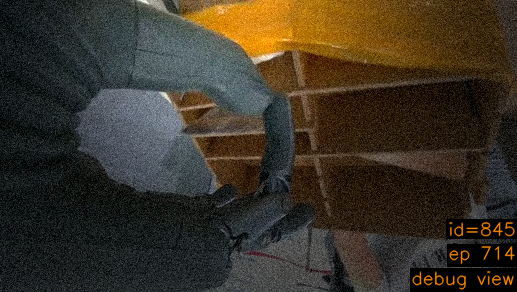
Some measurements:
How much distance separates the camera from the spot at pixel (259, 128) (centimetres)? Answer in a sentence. The camera sees the spot at pixel (259, 128) at a depth of 13.1cm.
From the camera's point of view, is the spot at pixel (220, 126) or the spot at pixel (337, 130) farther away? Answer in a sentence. Between the spot at pixel (337, 130) and the spot at pixel (220, 126), the one lying at greater depth is the spot at pixel (337, 130).
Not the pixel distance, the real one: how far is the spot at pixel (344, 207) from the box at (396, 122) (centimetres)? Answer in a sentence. The Euclidean distance from the spot at pixel (344, 207) to the box at (396, 122) measures 9.7cm.
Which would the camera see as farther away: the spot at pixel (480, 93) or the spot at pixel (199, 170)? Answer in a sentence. As for the spot at pixel (480, 93) and the spot at pixel (199, 170), the farther away is the spot at pixel (199, 170).
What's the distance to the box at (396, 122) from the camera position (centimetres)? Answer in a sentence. The scene depth at the box at (396, 122) is 18.0cm.
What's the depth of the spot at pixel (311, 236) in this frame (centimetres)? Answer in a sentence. The spot at pixel (311, 236) is at a depth of 408.7cm.
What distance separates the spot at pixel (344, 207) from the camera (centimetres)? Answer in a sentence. The image puts the spot at pixel (344, 207) at a depth of 24.2cm.
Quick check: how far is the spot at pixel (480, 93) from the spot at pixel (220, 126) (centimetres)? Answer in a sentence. A string stretched from the spot at pixel (480, 93) to the spot at pixel (220, 126) would measure 15.7cm.
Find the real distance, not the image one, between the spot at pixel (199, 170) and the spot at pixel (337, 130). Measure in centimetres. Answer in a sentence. The estimated distance from the spot at pixel (337, 130) to the spot at pixel (199, 170) is 128.8cm.
